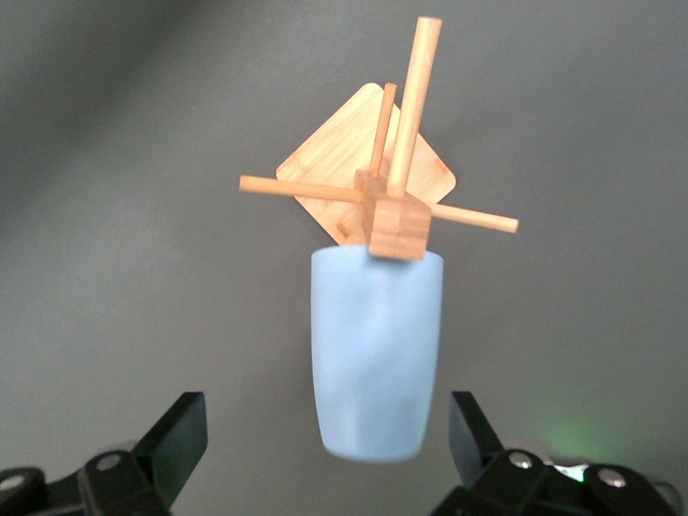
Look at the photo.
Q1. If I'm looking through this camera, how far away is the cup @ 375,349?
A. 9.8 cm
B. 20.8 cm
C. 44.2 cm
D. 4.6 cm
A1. B

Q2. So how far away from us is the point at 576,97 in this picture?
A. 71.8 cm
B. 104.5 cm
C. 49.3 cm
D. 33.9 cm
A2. C

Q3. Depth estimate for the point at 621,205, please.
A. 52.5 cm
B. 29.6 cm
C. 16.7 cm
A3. A

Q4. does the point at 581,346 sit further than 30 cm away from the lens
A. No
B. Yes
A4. B

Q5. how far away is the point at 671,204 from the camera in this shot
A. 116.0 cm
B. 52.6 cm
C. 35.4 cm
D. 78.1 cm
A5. B

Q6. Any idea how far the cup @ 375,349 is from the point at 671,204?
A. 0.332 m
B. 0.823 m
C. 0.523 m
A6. C

